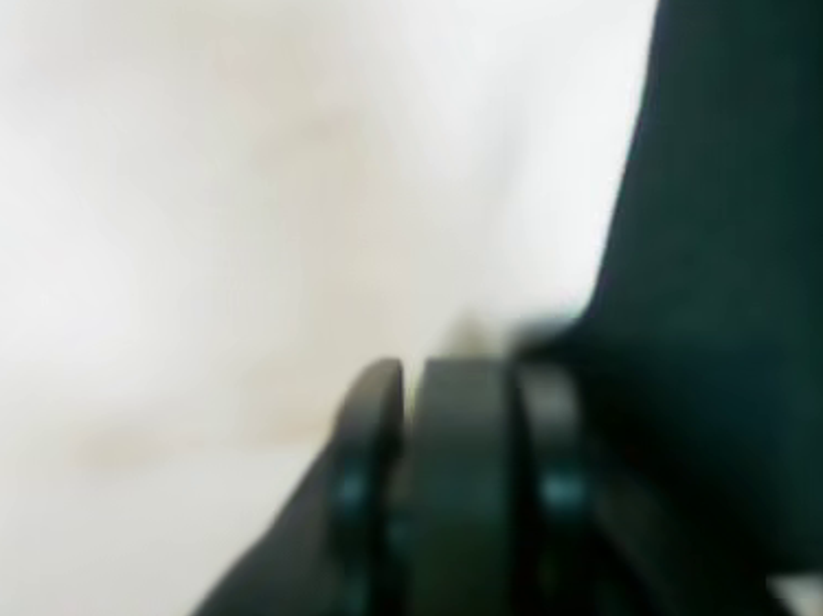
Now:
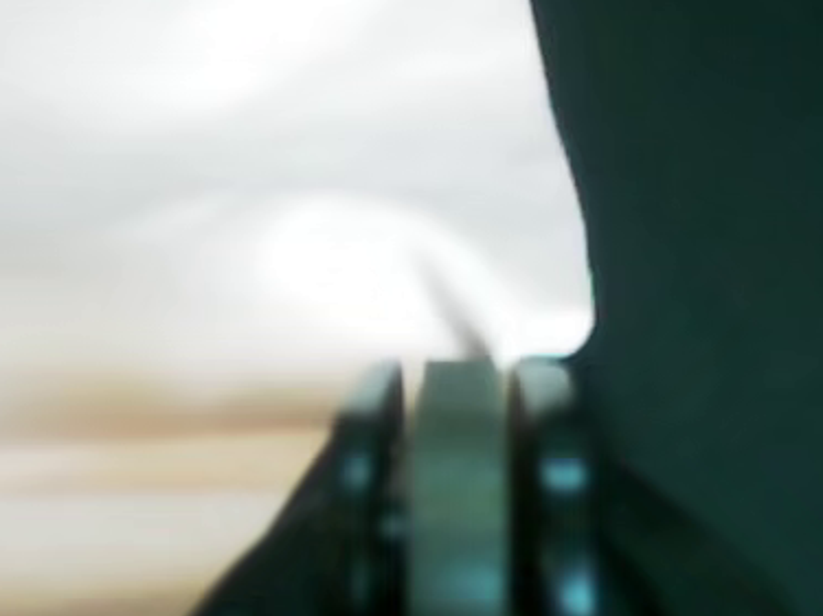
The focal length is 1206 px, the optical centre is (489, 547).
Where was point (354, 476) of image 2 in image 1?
on the gripper
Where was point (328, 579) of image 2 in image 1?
on the gripper
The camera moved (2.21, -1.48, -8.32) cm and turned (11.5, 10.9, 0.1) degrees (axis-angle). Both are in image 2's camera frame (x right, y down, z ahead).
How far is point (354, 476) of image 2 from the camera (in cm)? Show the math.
In image 1: it moves with the camera, so can't triangulate
Estimated depth ≈ 9.9 cm
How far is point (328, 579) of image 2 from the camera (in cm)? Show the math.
In image 1: it moves with the camera, so can't triangulate
Estimated depth ≈ 8.9 cm
